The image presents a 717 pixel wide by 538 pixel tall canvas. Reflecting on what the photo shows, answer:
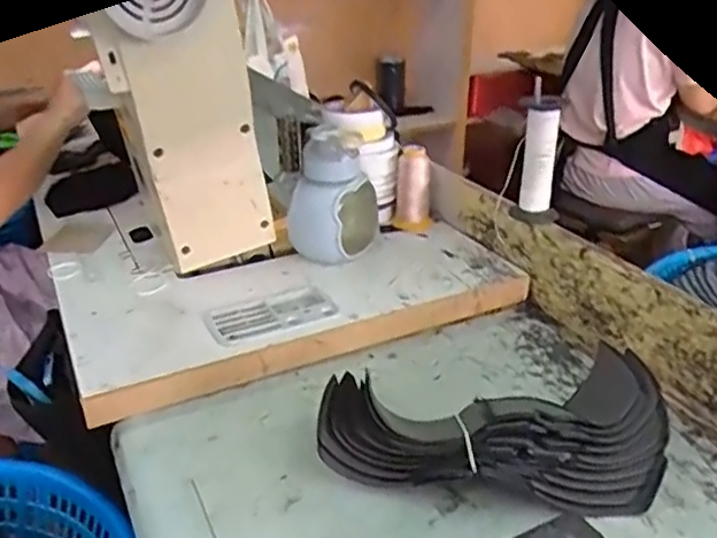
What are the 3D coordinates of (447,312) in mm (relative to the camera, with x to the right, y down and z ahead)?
(109, 53, 837)

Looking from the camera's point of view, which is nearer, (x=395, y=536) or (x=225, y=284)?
(x=395, y=536)

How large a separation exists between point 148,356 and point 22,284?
59.2 centimetres

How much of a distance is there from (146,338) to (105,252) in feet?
0.941

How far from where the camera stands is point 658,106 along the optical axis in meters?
1.742

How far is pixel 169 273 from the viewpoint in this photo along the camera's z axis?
89.7 cm

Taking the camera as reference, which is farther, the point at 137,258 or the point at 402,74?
the point at 402,74

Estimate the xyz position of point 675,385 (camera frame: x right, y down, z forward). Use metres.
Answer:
(0.334, 0.123, 0.718)

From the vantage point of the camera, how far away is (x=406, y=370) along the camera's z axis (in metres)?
0.765

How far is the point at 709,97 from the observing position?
173.6 centimetres

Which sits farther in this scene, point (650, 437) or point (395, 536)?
point (650, 437)

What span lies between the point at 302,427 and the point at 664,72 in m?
1.488

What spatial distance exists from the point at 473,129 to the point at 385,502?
2094 mm

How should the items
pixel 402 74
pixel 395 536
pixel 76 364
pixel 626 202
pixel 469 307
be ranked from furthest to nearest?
pixel 402 74 → pixel 626 202 → pixel 469 307 → pixel 76 364 → pixel 395 536

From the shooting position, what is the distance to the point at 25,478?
849 mm

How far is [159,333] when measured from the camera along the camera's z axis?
77.7cm

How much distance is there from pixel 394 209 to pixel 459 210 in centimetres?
10.0

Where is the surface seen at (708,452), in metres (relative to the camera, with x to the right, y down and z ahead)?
(0.331, 0.173, 0.644)

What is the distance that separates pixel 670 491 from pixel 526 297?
0.342 meters

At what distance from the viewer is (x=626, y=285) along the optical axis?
2.425 ft

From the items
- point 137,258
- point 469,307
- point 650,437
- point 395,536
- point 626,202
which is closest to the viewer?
point 395,536

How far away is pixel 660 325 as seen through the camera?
713mm

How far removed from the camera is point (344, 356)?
0.776 meters
